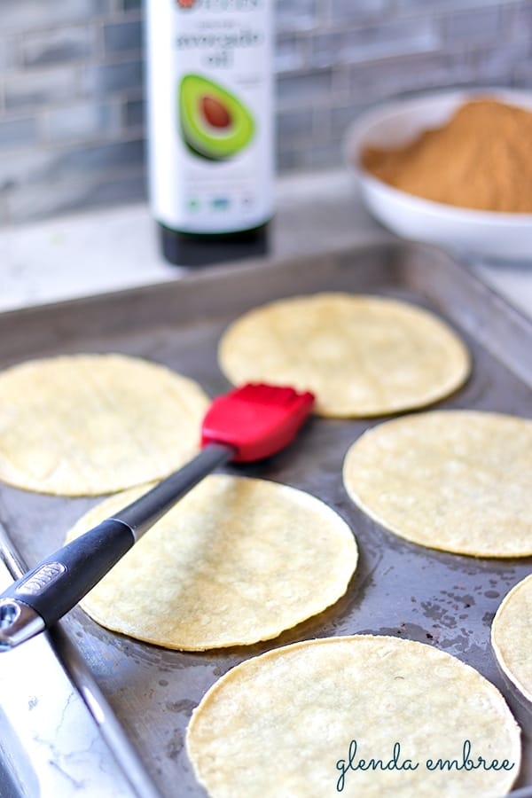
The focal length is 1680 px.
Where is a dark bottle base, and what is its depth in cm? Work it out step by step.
Location: (213, 246)
Endpoints: (162, 248), (268, 243)
Apparent size = √((268 - 162)² + (248 - 243)²) = 106 px
Real size ≈ 6.7 cm
Depth = focal length × real size / apparent size = 1680 × 6.7 / 106 = 106.2 cm
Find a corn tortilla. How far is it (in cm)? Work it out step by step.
Location: (225, 565)
Endpoints: (82, 602), (353, 538)
Apparent size = √((353 - 82)² + (602 - 538)²) = 278 px
Real size ≈ 13.9 cm
Depth = focal length × real size / apparent size = 1680 × 13.9 / 278 = 84.0 cm
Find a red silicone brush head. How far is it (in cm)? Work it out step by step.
Location: (256, 419)
Endpoints: (201, 434), (312, 405)
Apparent size = √((312 - 201)² + (434 - 405)²) = 115 px
Real size ≈ 6.2 cm
Depth = focal length × real size / apparent size = 1680 × 6.2 / 115 = 90.6 cm
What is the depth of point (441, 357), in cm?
99.0
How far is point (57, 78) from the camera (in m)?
1.067
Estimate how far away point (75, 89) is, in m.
1.077
